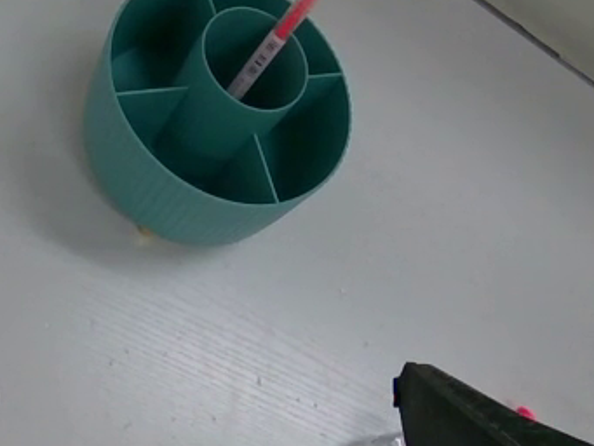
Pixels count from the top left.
camera depth of the spot at pixel 42,32: 448 mm
camera depth of the thin red pen at 286,25: 379 mm
camera depth of the teal organiser cup at 162,199: 372 mm
